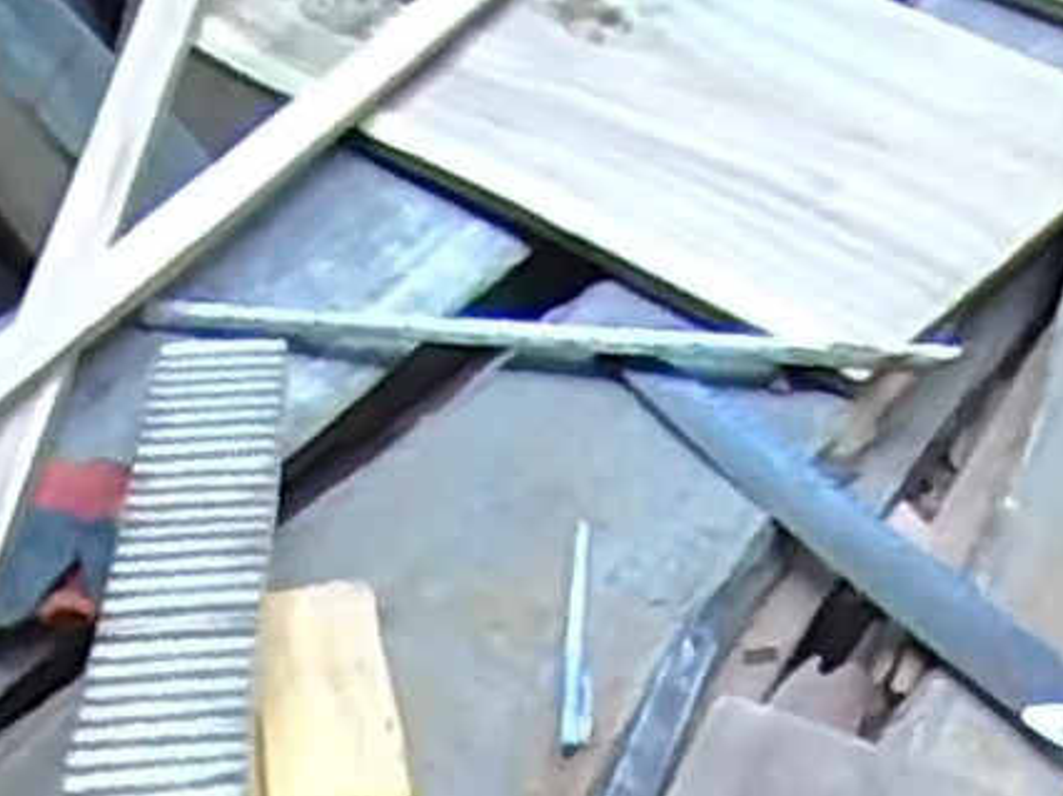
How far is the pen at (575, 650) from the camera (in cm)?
78.2
